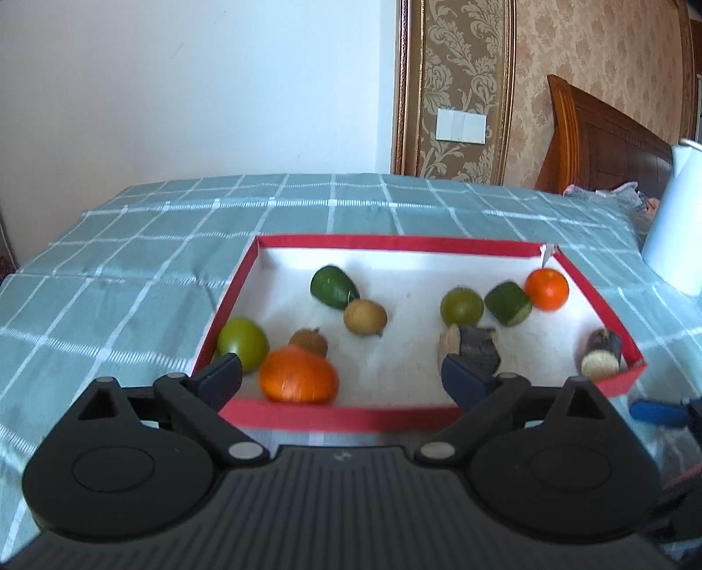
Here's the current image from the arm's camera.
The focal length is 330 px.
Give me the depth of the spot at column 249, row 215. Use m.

0.437 metres

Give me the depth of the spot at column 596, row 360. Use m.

0.179 metres

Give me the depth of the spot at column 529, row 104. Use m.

0.878 metres

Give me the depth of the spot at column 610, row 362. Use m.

0.170 metres

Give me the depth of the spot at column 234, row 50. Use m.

0.633 metres

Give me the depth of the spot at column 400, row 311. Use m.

0.266 metres

